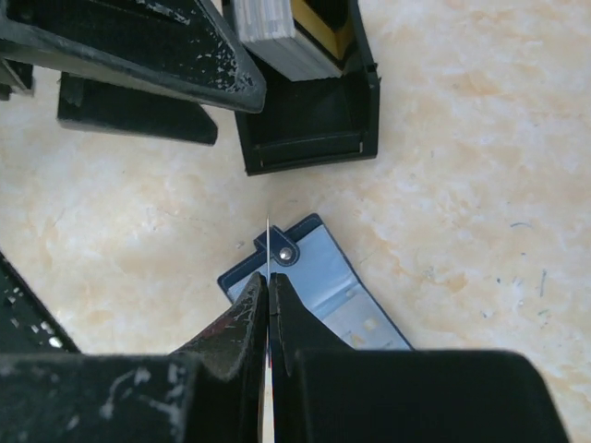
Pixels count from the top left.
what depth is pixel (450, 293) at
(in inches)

It's 14.1 inches away.

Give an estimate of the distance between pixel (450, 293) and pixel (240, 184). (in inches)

Best guess: 8.6 inches.

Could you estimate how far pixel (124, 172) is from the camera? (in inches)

Looks like 15.3 inches.

